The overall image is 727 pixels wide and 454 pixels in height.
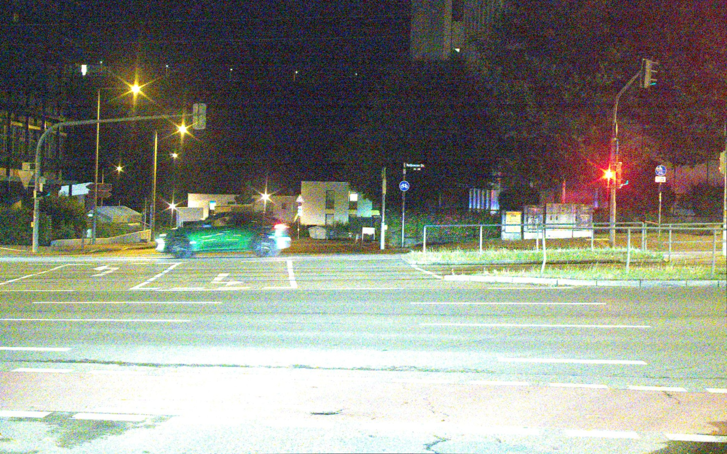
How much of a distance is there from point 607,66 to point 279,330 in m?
38.9

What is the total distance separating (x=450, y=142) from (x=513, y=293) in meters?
35.9

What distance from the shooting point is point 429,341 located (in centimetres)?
1520

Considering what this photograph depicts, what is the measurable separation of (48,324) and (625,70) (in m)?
38.7

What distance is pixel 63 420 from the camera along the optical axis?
9312 mm

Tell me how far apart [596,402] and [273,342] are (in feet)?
16.3

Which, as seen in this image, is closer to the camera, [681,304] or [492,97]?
[681,304]

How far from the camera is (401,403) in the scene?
1056 centimetres

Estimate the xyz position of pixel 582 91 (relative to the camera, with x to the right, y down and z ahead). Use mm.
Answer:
(8747, -5143, 51145)

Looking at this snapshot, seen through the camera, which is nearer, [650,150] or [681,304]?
[681,304]

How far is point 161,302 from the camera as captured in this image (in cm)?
2059

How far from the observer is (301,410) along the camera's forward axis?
9.96m

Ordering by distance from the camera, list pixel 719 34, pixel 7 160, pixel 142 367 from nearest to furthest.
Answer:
pixel 142 367
pixel 719 34
pixel 7 160

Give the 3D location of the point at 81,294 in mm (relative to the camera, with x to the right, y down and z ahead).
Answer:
(-4930, 1262, 22856)

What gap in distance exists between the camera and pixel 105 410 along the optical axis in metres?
9.79

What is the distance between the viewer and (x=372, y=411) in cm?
1005

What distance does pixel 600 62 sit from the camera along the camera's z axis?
52505mm

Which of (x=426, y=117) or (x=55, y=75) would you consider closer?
(x=426, y=117)

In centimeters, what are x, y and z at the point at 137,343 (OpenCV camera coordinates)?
(-250, 135, 1450)

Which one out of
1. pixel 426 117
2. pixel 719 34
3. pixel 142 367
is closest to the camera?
pixel 142 367

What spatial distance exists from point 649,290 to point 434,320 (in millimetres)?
6153

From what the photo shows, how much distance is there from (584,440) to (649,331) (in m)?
7.84

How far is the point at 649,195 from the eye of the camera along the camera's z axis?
57978 millimetres
